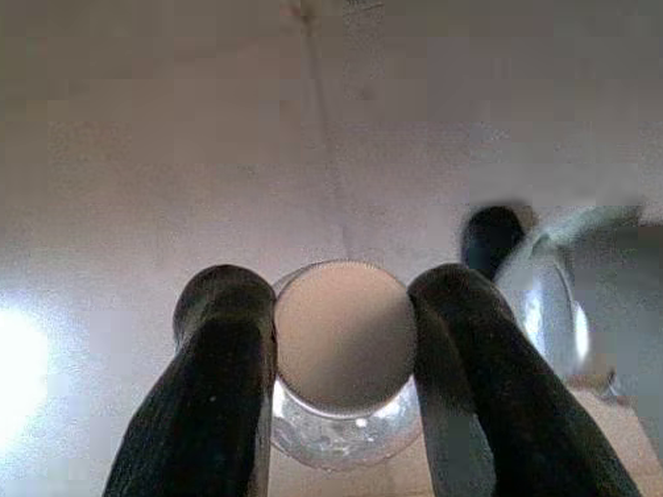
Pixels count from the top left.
The distance between the lens and the pale tiled floor at (116, 124) is sixty-three centimetres.
The distance between the lens and the surface at (581, 140) is fifty-eight centimetres.
The distance between the lens and the surface at (38, 276) is sixty-six centimetres.
The distance between the lens and the surface at (207, 218) is sixty-two centimetres.
The distance between the lens and the surface at (69, 310) is sixty-six centimetres.
The distance between the lens and the surface at (20, 495) is sixty-nine centimetres.
The estimated depth of the surface at (572, 276) from the camera is twenty-six centimetres.
